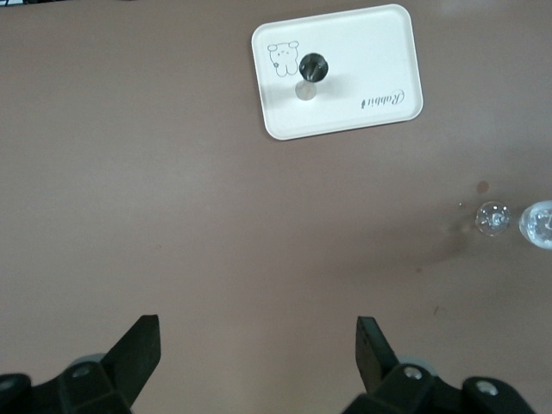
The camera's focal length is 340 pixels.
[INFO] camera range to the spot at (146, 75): 63 cm
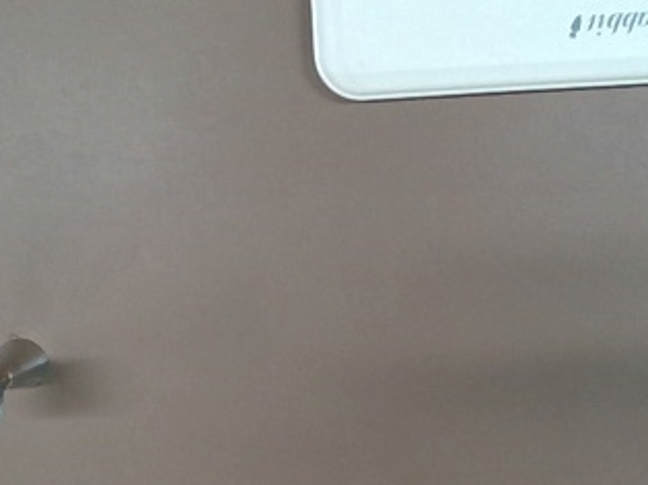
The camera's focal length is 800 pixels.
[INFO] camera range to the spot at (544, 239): 62 cm
